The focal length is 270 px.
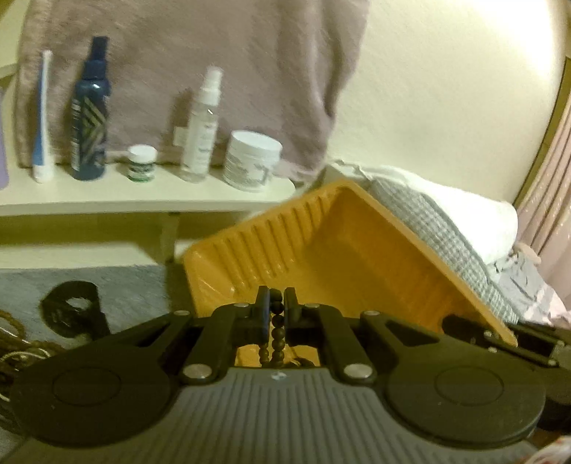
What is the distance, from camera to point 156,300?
0.862 ft

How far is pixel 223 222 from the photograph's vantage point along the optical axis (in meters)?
0.403

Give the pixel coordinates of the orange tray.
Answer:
[344, 243]

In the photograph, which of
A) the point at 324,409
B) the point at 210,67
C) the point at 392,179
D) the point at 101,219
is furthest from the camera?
the point at 392,179

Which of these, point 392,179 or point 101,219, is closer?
point 101,219

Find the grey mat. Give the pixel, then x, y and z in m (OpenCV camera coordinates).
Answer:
(112, 284), at (-0.189, 0.058, 0.254)

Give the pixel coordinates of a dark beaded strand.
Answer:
(276, 335)

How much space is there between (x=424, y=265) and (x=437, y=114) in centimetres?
51.9

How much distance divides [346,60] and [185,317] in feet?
1.213

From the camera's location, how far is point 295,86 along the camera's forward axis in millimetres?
321

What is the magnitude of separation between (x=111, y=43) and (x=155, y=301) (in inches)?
11.04

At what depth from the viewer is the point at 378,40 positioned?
0.373 m

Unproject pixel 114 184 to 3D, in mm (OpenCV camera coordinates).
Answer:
(-180, -49, 247)

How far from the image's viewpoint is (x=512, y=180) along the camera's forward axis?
125.4cm

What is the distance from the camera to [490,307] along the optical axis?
273mm

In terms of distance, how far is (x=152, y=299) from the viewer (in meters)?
0.261

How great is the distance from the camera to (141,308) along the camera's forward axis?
247 mm

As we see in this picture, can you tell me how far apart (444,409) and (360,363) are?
0.026 m

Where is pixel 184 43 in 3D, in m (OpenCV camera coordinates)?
(-0.108, -0.203, 0.229)

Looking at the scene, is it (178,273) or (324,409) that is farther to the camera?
(178,273)
